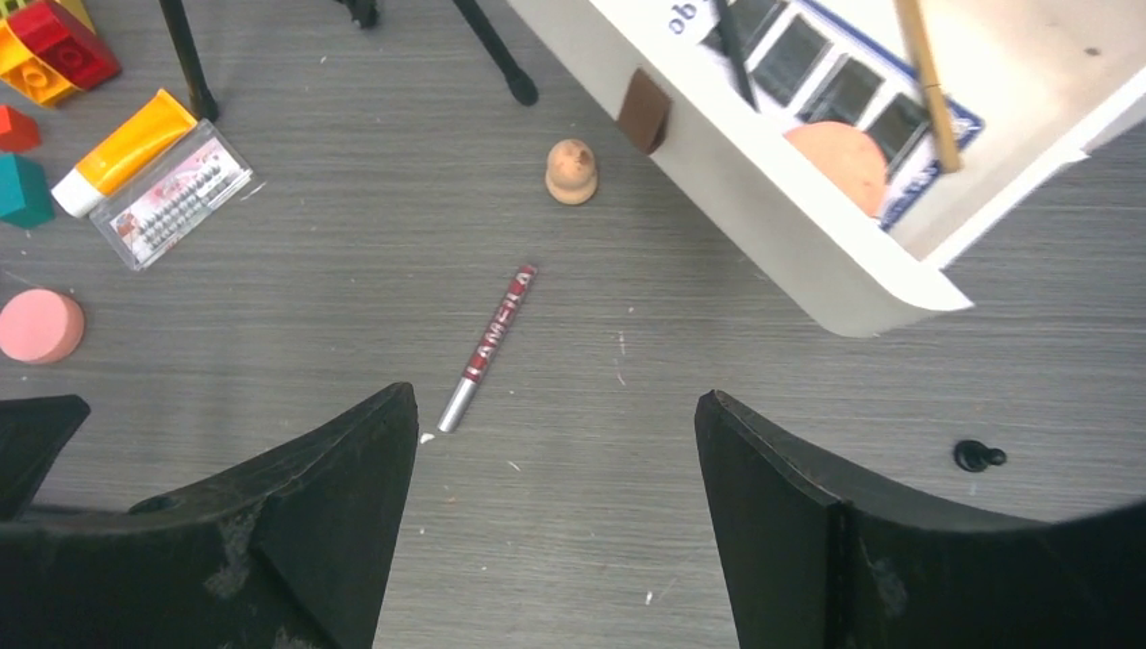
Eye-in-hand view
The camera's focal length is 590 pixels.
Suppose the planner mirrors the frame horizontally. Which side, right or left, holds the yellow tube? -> Right
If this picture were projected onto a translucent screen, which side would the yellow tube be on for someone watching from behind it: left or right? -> Right
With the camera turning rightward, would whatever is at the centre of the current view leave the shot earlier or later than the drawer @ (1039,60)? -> Earlier
